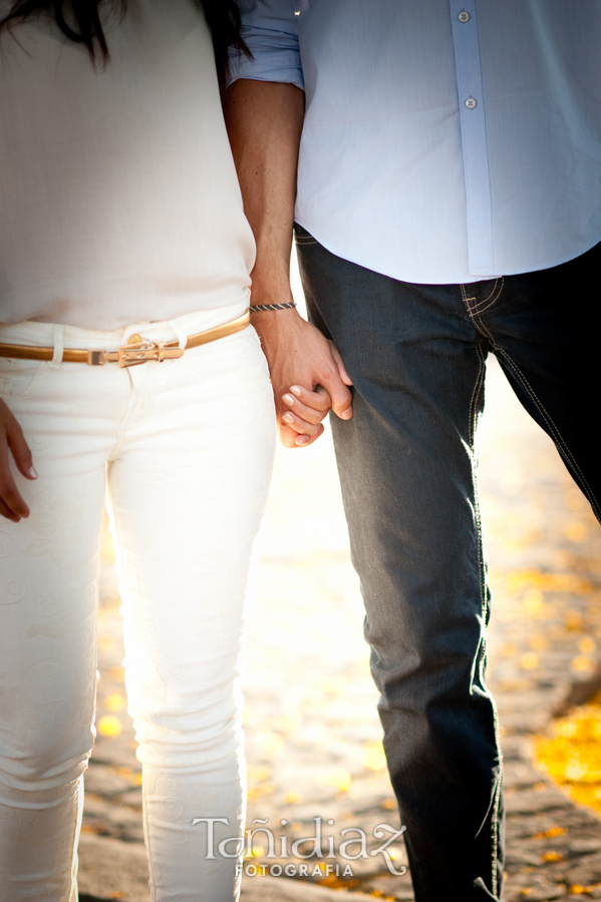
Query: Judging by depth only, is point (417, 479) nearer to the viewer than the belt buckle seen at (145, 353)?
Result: No
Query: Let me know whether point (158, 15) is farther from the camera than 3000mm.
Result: No
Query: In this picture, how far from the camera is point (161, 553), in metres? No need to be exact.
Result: 1.48m
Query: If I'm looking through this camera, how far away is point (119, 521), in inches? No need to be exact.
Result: 59in
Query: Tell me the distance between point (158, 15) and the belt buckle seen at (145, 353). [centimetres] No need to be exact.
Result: 41cm
